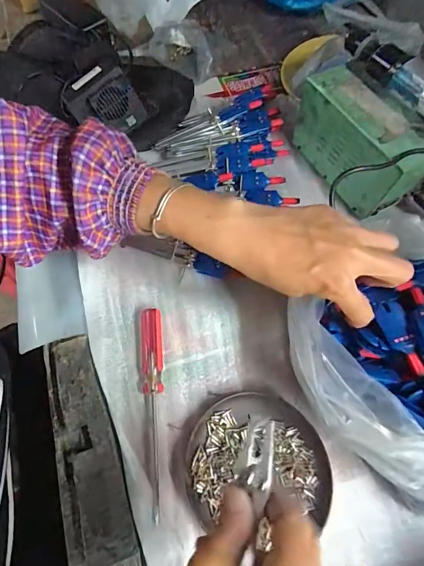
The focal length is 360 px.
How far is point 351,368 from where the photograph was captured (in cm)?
30.1

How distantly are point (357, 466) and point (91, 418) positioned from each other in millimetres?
238

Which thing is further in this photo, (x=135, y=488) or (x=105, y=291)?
(x=105, y=291)

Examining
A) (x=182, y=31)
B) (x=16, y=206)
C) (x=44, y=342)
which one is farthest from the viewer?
(x=182, y=31)

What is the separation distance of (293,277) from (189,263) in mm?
161

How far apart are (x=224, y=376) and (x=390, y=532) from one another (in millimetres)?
174

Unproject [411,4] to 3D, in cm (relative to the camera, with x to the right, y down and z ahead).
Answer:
(29.4, -41.9, 53.6)

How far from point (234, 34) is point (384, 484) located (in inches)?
25.81

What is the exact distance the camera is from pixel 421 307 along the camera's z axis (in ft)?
1.005

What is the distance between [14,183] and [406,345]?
0.325 m

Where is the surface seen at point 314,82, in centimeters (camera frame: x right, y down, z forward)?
(11.4, -22.9, 40.6)

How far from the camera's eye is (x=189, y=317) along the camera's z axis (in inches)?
15.03

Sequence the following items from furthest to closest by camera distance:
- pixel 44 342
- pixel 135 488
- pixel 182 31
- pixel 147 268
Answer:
pixel 182 31
pixel 147 268
pixel 44 342
pixel 135 488

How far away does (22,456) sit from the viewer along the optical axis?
0.441m

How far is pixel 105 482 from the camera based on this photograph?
312 millimetres

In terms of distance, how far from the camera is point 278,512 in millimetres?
227

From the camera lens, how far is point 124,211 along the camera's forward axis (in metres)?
0.281

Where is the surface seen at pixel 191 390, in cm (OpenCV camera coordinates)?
(-2.3, 10.1, 36.5)

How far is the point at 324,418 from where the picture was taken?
30.4 centimetres

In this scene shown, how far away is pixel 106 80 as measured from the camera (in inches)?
15.36

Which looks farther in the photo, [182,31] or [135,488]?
[182,31]

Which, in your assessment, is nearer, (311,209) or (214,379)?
(311,209)

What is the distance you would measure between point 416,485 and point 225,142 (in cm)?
38.2
